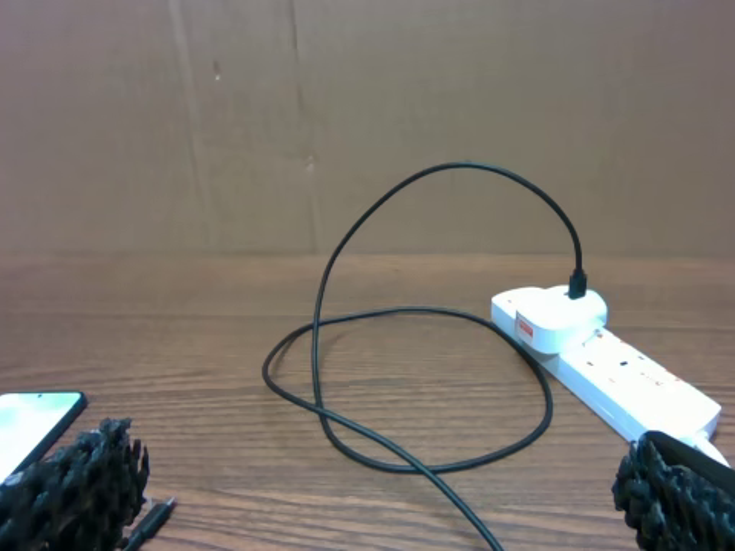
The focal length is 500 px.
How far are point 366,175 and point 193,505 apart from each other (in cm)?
40.6

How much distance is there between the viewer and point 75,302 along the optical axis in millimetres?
575

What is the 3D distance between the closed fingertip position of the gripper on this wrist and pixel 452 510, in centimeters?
23.0

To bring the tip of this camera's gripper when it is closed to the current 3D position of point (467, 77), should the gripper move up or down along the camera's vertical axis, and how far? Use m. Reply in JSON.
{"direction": "up", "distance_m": 0.251}

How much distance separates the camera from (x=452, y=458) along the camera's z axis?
0.328 meters

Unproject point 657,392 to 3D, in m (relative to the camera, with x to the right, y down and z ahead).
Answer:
(0.199, 0.080, 0.329)

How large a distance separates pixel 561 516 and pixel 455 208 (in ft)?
1.278

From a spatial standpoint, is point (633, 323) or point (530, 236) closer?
point (633, 323)

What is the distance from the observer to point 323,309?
52.1 cm

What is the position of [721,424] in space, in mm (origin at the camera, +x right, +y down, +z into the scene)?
(249, 105, 333)

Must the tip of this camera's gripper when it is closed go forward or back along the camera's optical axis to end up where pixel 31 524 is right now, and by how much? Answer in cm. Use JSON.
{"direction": "back", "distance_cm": 2.6}

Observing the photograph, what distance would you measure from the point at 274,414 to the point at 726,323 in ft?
1.357

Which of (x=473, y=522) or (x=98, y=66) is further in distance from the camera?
(x=98, y=66)

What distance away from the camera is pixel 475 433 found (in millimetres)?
346

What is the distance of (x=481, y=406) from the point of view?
1.219ft

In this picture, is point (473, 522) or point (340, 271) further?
point (340, 271)

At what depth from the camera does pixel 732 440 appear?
1.049 ft

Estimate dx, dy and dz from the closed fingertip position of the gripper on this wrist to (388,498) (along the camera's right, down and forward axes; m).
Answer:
(0.008, 0.103, 0.211)

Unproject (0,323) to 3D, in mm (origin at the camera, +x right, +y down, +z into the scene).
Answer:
(-387, 51, 542)

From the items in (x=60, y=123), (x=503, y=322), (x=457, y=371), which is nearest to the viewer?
(x=457, y=371)

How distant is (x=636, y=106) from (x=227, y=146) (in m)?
0.471

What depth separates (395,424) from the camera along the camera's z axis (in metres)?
0.362

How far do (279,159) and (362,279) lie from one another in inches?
7.06

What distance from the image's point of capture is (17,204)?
2.277 feet

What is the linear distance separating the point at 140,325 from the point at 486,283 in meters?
0.367

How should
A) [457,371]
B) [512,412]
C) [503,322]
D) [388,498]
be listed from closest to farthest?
1. [388,498]
2. [512,412]
3. [457,371]
4. [503,322]

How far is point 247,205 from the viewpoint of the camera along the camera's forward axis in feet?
2.110
